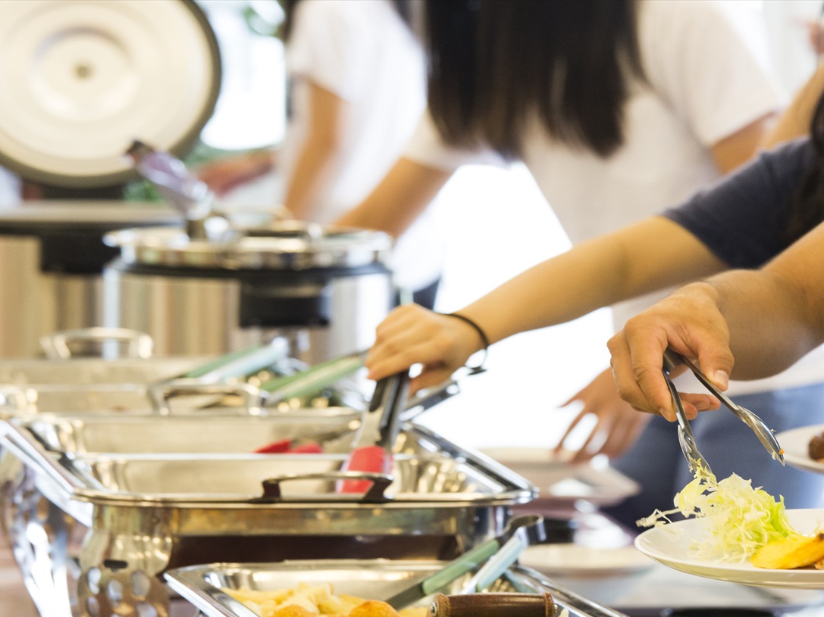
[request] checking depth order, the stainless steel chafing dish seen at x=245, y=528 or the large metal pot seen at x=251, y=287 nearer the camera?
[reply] the stainless steel chafing dish
